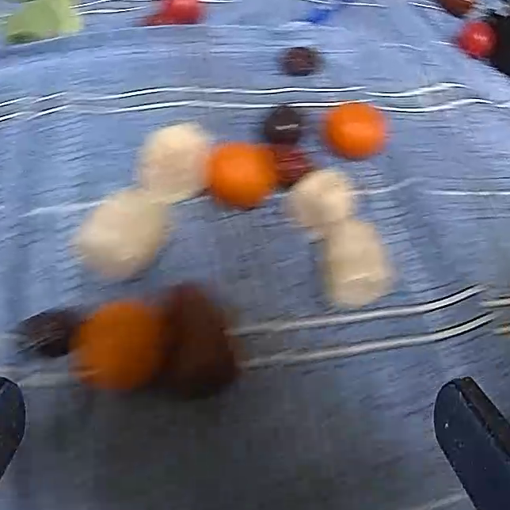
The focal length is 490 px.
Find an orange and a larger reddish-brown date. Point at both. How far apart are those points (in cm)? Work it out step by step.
Orange: at (119, 344), depth ≈ 16.3 cm
Larger reddish-brown date: at (200, 351), depth ≈ 16.8 cm
Gap in the image plane ≈ 2.8 cm
Depth gap = 16.8 - 16.3 = 0.5 cm
Straight-line distance = √(gap in the image plane² + depth gap²) = √(2.8² + 0.5²) = 2.8 cm
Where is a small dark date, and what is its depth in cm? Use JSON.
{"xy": [46, 332], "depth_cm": 17.5}
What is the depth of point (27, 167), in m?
0.239
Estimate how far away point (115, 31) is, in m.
0.295
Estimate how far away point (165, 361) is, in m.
0.169
